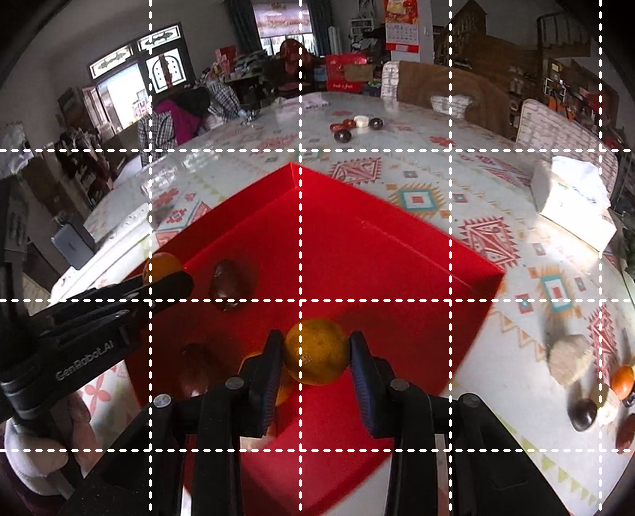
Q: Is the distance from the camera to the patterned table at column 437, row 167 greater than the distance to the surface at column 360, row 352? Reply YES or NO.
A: YES
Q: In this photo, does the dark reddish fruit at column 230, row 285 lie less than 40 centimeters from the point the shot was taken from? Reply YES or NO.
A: YES
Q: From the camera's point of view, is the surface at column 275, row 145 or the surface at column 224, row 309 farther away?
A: The surface at column 275, row 145
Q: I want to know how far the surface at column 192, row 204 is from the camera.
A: 30.0 centimeters
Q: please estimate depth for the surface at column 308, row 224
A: 23.0 centimeters
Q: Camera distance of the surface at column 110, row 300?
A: 12.9 centimeters
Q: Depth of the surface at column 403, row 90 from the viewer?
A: 63.1 centimeters
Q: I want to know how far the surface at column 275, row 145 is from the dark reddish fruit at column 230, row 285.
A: 31.7 centimeters
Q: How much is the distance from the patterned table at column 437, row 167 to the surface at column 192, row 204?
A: 34.6 centimeters
